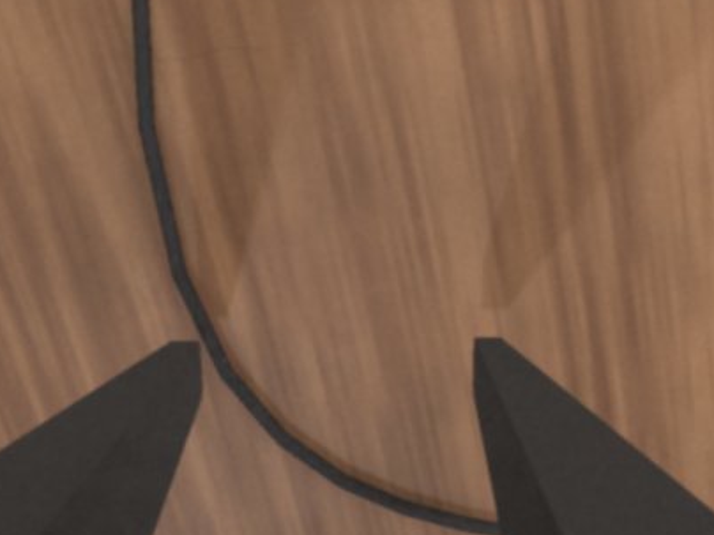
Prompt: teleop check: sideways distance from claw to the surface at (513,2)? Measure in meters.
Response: Right by 0.041 m.

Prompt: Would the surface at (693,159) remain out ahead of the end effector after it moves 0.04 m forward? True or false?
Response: False.

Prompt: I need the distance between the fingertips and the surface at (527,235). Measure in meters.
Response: 0.056 m.

